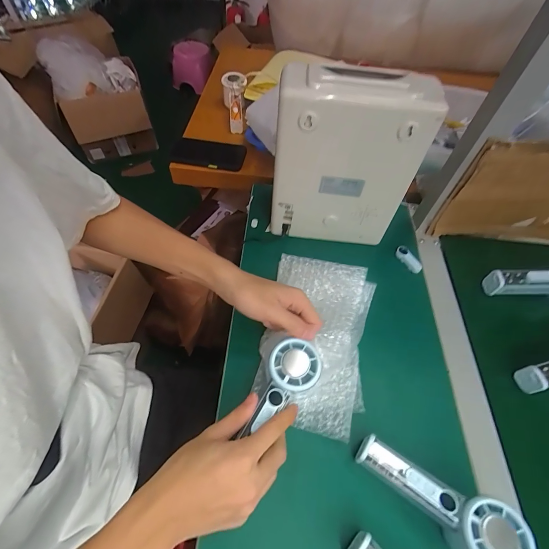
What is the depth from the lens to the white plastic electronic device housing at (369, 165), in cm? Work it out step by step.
Opposite edges: (361, 66), (361, 244)
Physical size across the view ≈ 25.8 cm
Size in the image = 244 − 66 = 178 px
Focal length ≈ 310 px
Distance = focal length × physical size ÷ size in the image = 310 × 25.8 ÷ 178 = 44.9 cm
